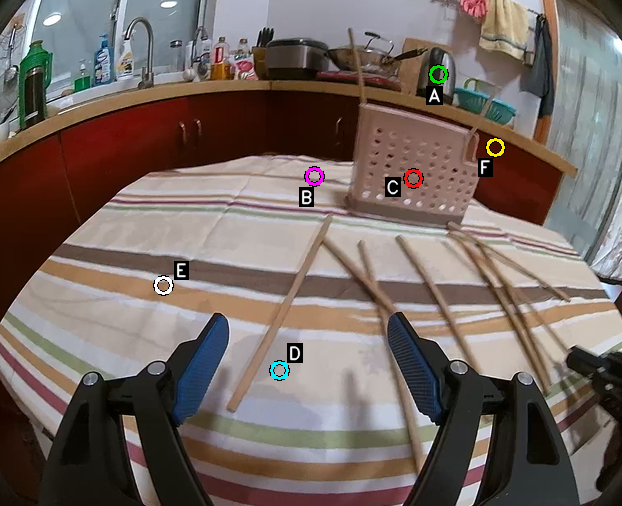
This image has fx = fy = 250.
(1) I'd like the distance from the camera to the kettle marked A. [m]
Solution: 0.623 m
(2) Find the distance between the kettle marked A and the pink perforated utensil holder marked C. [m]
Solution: 0.688 m
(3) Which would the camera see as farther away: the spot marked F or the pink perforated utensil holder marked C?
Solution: The spot marked F
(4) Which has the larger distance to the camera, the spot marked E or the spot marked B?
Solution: The spot marked B
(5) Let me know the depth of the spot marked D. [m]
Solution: 0.155 m
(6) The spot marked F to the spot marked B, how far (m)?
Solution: 0.557 m
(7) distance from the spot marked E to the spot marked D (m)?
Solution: 0.131 m
